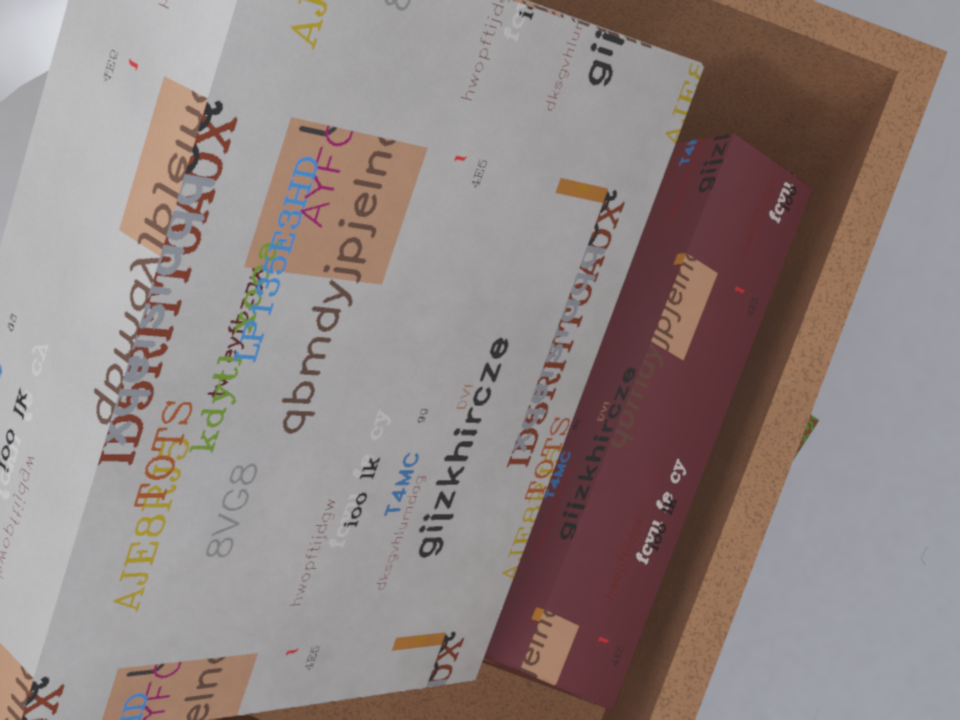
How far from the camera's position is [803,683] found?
24.68 inches

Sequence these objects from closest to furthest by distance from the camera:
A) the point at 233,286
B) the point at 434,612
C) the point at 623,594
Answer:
the point at 233,286
the point at 434,612
the point at 623,594

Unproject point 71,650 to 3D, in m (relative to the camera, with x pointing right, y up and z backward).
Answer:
(-0.095, -0.068, -0.364)

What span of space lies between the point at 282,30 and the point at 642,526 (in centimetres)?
22.1

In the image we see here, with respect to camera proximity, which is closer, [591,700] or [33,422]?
[33,422]

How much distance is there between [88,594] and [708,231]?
0.238 meters

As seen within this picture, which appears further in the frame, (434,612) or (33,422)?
(434,612)

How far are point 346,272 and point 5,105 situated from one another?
0.218 m

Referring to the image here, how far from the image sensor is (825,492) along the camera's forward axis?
0.642 metres

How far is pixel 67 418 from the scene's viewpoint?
356mm

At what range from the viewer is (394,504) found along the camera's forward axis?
0.424m

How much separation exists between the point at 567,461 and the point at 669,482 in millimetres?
33

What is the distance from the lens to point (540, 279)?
1.404 ft

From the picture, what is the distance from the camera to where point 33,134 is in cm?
37.2

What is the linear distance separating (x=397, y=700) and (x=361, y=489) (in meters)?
0.234

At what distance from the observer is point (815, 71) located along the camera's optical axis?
52.1 centimetres

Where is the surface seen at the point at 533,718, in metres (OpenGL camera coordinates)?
(0.021, -0.143, -0.622)

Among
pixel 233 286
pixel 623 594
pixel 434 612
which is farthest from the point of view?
pixel 623 594

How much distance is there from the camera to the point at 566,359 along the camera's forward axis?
0.451 m

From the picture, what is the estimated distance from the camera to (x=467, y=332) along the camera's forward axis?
1.364 ft

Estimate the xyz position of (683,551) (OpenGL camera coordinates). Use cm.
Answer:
(7.3, -6.9, -56.4)

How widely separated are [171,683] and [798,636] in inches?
12.46
